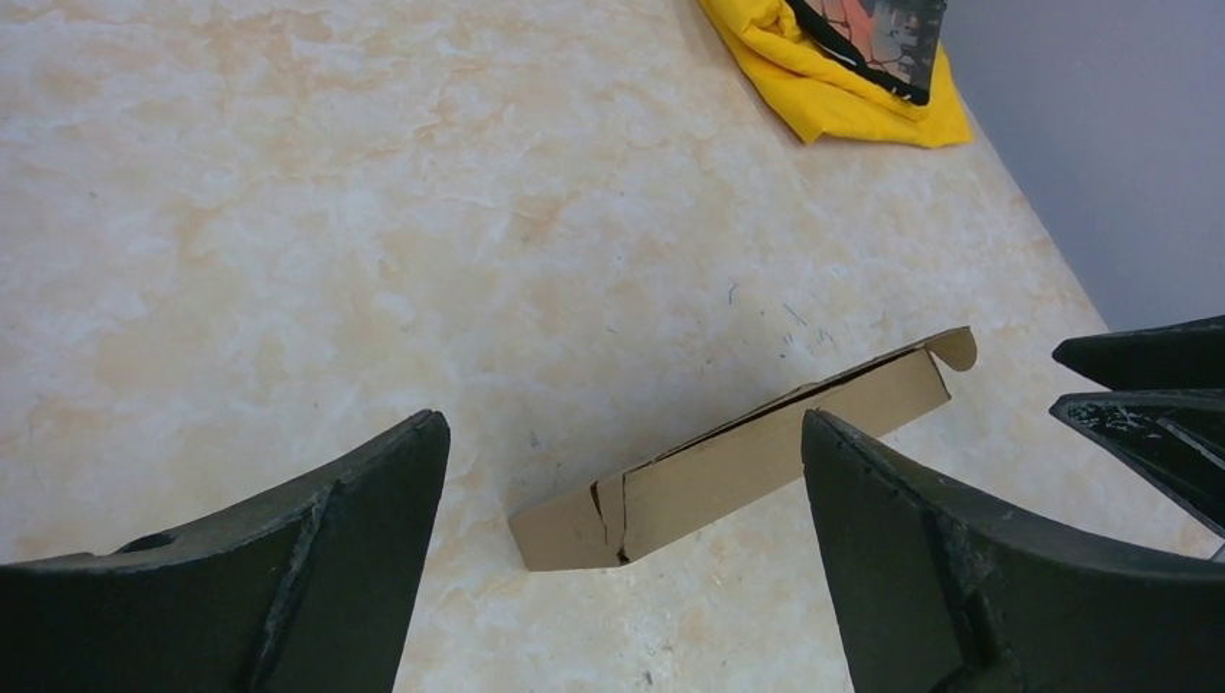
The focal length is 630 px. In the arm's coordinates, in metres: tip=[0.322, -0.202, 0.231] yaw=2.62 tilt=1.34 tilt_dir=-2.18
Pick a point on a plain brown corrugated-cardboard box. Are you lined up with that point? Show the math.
Plain brown corrugated-cardboard box: at (619, 519)
Spot straight below the gripper: (486, 549)
Gap right in the image ≈ 0.028 m
Gap up in the image ≈ -0.006 m (measured in the arm's xy plane; from this camera angle, the point appears above the landing spot)
Image right, in the arm's axes = (cos(yaw), sin(yaw)) = (cos(2.62), sin(2.62)) = (-0.867, 0.498)
Image up, in the arm's axes = (-sin(yaw), cos(yaw)) = (-0.498, -0.867)
Move = gap right · image right + gap up · image up = 0.028 · (-0.867, 0.498) + (-0.006) · (-0.498, -0.867) = (-0.021, 0.019) m
New position = tip + move = (0.322, -0.202) + (-0.021, 0.019) = (0.301, -0.183) m
Distance to move = √((-0.021)² + 0.019²) = 0.028 m
Lined up (within 0.02 m)? 0.028 ≥ 0.02, so no
